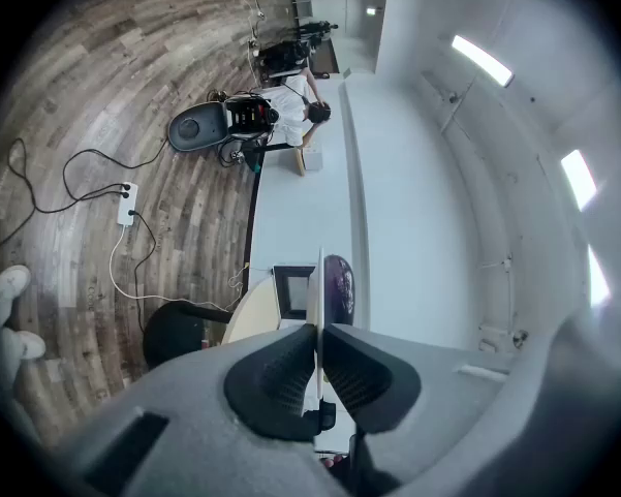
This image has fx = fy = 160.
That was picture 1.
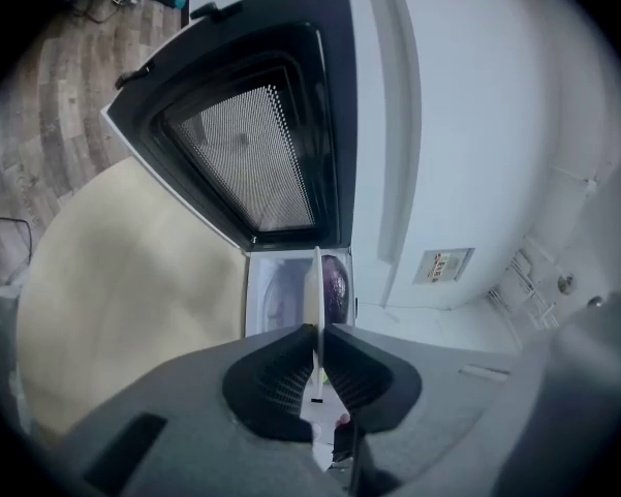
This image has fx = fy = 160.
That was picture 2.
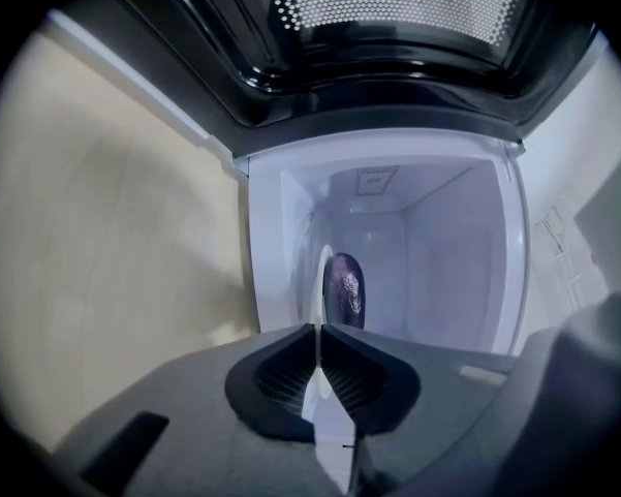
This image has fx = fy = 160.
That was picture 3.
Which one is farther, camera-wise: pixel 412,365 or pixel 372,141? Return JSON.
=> {"result": "pixel 372,141"}
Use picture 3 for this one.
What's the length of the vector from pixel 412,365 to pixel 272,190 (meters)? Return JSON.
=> {"result_m": 0.14}
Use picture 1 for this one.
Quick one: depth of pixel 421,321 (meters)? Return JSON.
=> {"result_m": 1.39}
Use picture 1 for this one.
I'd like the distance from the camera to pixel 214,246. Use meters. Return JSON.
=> {"result_m": 1.39}
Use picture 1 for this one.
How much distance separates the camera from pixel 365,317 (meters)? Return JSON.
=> {"result_m": 1.61}
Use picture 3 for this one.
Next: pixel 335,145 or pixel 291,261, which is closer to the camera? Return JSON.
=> {"result": "pixel 335,145"}
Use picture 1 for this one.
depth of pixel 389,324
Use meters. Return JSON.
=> {"result_m": 1.43}
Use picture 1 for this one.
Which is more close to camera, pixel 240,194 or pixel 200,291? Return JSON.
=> {"result": "pixel 200,291"}
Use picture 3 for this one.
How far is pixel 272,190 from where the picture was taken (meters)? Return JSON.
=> {"result_m": 0.12}
